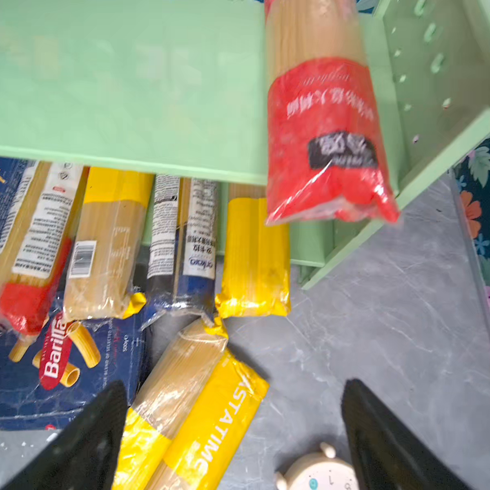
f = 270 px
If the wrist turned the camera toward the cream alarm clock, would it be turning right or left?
right

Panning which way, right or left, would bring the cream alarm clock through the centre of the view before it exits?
right

